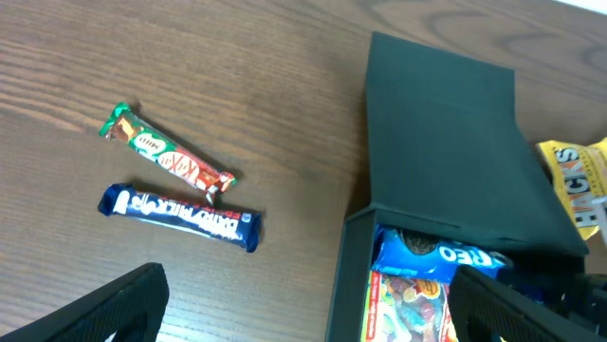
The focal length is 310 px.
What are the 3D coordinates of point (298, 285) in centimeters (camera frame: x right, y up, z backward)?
(-0.8, -11.0, -29.8)

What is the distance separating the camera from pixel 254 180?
12.52 inches

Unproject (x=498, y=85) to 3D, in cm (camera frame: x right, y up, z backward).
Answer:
(25.0, 11.1, -39.8)

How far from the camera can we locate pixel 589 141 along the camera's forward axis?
397 millimetres

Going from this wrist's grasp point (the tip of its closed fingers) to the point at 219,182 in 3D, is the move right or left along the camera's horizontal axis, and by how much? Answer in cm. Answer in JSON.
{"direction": "left", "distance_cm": 8.1}

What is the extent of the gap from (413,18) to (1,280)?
52.0cm

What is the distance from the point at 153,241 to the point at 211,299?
7.7cm

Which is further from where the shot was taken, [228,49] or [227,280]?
[228,49]

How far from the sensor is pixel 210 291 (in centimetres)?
28.5

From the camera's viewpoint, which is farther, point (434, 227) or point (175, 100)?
point (175, 100)

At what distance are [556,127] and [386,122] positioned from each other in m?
0.251

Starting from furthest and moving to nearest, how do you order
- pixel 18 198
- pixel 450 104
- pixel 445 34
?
1. pixel 445 34
2. pixel 450 104
3. pixel 18 198

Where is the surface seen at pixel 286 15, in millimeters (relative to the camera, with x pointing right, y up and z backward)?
(-24, 191, -377)

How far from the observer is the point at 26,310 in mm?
260

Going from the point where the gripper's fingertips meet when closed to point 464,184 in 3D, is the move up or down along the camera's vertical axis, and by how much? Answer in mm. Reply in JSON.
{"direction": "up", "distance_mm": 21}

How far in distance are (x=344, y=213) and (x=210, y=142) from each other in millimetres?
159

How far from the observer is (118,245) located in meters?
0.283

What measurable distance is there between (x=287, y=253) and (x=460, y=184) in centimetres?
17.5

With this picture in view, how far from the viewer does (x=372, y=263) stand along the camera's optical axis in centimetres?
27.8

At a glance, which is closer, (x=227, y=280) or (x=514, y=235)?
(x=514, y=235)

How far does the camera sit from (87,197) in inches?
11.41

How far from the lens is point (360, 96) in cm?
36.3

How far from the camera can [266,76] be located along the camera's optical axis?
35.1cm

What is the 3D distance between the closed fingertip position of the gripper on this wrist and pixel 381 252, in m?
0.194

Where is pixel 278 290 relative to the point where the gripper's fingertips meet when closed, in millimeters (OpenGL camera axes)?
(-26, -80, -199)

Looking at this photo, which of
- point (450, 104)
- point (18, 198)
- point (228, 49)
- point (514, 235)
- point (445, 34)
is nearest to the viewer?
point (514, 235)

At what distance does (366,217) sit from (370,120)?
10.9 cm
